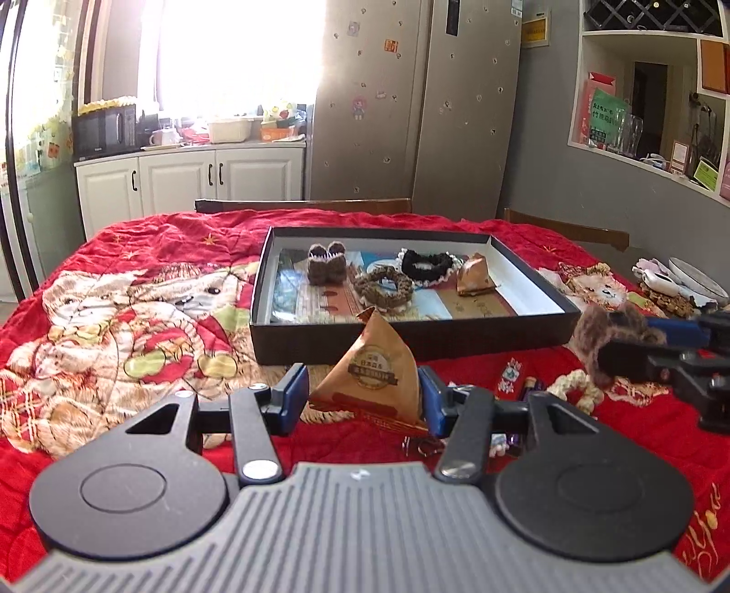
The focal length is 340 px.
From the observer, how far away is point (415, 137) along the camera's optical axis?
1.32 metres

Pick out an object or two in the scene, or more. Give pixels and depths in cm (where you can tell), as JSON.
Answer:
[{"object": "black scrunchie", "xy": [426, 265], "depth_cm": 42.1}, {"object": "black tray", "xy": [410, 340]}, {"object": "cream scrunchie", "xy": [575, 383], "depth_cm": 21.1}, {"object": "brown scrunchie", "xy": [385, 287]}, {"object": "brown pyramid-shaped paper packet", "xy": [372, 372], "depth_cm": 13.5}, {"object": "purple stick", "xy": [524, 392]}]

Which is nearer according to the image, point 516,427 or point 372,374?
point 516,427

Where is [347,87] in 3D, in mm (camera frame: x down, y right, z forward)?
(-797, -54, 1167)

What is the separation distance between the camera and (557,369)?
10.87 inches

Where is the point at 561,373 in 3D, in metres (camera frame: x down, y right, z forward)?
(0.078, 0.188, 0.272)

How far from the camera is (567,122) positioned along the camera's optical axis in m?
1.09

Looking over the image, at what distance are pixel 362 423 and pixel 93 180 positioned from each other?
6.610 ft

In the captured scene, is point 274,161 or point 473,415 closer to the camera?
point 473,415

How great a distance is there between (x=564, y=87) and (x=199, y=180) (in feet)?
5.88

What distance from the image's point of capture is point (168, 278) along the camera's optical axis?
14.04 inches

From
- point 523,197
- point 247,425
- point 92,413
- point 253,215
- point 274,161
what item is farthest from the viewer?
point 274,161

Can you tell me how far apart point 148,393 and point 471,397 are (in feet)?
0.75

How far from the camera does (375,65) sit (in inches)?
44.74

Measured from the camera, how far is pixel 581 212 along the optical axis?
1.10 meters

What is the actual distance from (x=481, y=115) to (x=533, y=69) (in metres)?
0.40

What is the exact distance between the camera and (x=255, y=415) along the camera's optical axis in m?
0.09

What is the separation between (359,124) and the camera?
1.25m
